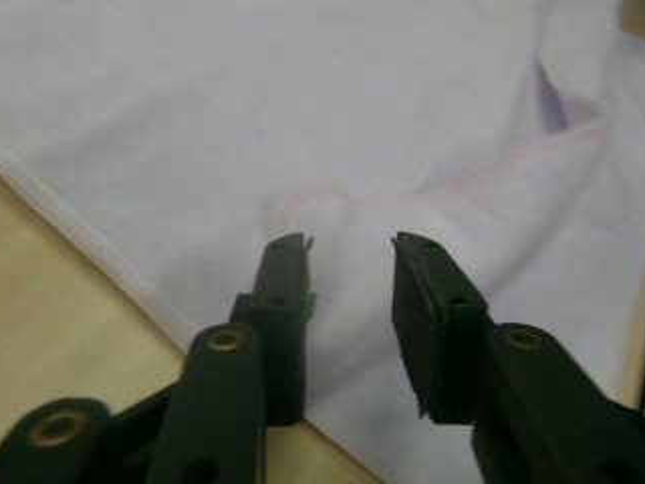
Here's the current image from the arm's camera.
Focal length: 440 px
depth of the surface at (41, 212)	130 mm
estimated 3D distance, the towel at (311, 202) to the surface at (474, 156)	79 mm
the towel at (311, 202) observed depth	151 mm
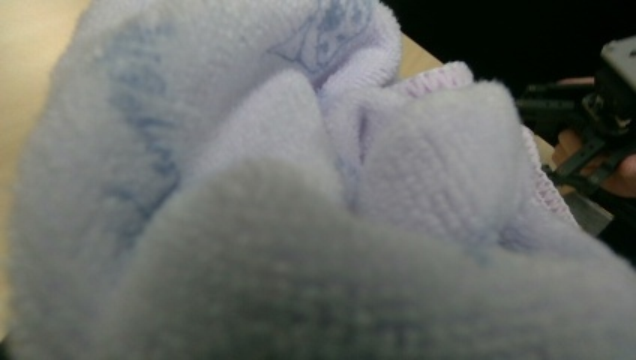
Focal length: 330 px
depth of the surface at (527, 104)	322 mm
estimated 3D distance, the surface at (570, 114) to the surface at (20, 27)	495 mm
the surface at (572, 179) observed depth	283 mm
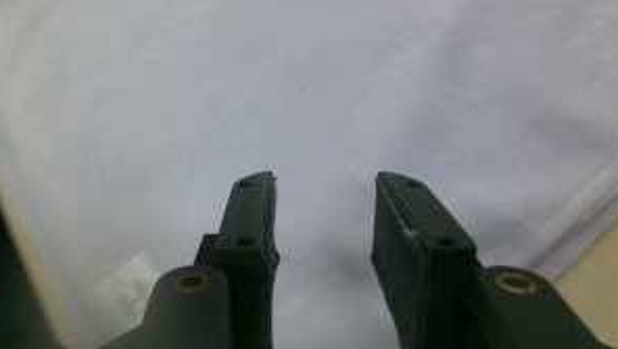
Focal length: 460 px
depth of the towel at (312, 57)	203 mm
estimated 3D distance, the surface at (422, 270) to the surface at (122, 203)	142 mm
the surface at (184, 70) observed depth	215 mm
